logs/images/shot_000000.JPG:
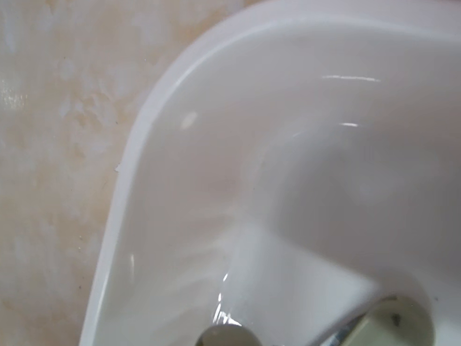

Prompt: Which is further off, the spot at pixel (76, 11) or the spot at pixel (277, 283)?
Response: the spot at pixel (76, 11)

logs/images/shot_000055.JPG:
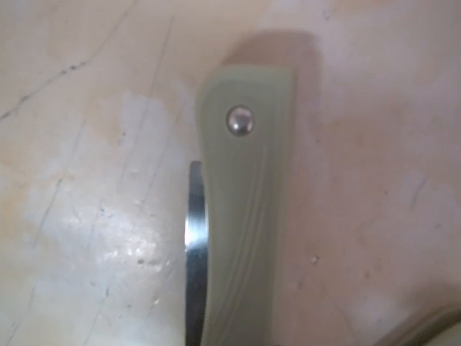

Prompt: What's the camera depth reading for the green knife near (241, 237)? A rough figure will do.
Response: ~0.08 m

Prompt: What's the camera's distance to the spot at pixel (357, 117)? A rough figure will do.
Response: ~0.08 m

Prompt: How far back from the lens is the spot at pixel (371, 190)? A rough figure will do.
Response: ~0.09 m

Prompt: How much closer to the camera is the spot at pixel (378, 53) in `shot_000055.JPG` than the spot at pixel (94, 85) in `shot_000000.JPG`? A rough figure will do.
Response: 0.11 m

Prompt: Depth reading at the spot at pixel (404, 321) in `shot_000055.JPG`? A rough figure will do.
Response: ~0.09 m

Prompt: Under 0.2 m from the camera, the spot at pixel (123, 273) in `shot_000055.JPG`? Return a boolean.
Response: true

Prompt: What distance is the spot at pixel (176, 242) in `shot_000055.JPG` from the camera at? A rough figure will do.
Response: ~0.09 m

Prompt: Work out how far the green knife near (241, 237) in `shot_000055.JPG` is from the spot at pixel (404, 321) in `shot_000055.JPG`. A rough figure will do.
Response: ~0.06 m

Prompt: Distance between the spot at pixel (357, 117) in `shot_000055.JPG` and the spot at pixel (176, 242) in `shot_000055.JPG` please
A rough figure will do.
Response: ~0.06 m

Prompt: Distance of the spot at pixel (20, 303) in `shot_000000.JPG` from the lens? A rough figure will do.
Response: ~0.23 m

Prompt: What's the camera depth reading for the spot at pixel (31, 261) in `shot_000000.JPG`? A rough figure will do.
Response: ~0.22 m

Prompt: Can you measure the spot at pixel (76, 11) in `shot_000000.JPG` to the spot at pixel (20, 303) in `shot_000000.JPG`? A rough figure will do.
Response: ~0.20 m

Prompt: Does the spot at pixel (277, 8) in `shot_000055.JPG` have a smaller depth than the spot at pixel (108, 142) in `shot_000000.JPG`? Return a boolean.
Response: true

